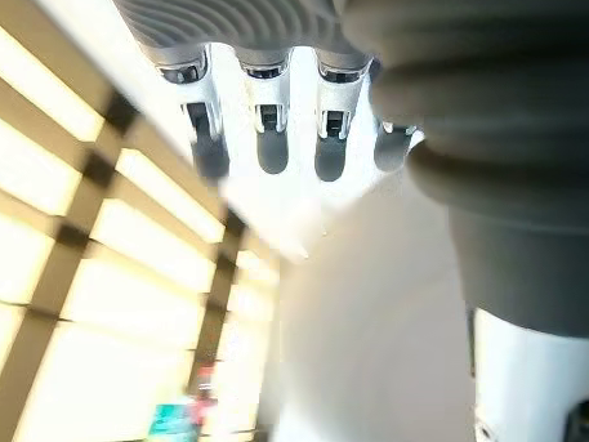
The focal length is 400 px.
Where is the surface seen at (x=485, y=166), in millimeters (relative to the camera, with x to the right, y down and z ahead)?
(27, -8, 58)

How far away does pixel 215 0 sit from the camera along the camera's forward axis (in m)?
0.080

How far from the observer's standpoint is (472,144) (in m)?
0.058

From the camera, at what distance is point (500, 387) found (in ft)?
0.252

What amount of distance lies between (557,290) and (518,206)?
1.5 centimetres

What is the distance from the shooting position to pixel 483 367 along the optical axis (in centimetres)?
7.9

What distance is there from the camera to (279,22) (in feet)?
0.282

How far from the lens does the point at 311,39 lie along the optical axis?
93mm

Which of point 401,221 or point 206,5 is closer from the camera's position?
point 206,5

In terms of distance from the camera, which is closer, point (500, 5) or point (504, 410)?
point (500, 5)

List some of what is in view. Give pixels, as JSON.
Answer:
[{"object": "white plate", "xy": [383, 348]}]

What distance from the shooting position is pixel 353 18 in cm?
6.3

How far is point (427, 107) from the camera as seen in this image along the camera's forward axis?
0.059 meters

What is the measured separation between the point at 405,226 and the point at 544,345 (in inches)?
3.87

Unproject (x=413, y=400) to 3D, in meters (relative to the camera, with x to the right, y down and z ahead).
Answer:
(0.049, 0.075, 0.166)

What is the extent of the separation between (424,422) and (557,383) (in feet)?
0.367

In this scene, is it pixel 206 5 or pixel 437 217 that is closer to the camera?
pixel 206 5
